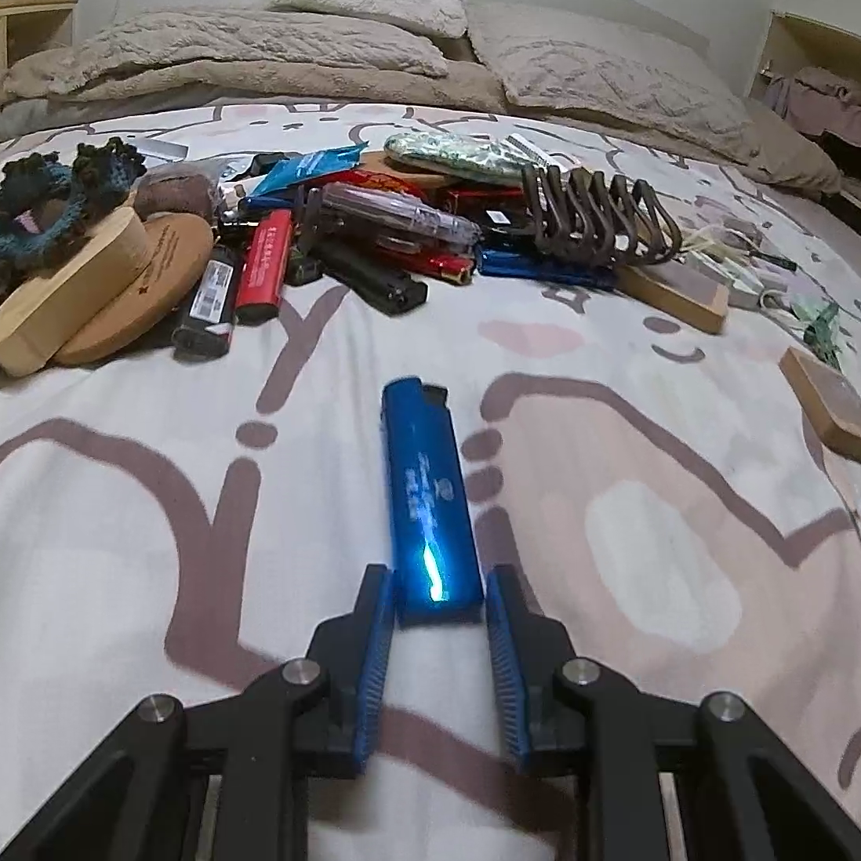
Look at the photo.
Which 3D move takes the cork disc @ column 182, row 241 to the wooden block @ column 59, row 302, stated as camera left/right, up/down and forward/back distances? Measure in millimeters. No need to be exact. Positive means right and down and forward. Return JSON. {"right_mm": -39, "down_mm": 33, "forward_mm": -33}
The blue lighter @ column 434, row 550 narrower than 50 millimeters? Return JSON. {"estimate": true}
What 3D move in camera directions (left/right, up/down, forward/back) takes the cork disc @ column 182, row 241 to the position of the blue lighter @ column 434, row 550? Measure in millimeters. No need to be exact. Count right and down and forward as positive. Return JSON. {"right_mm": 112, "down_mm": 119, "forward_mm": -58}
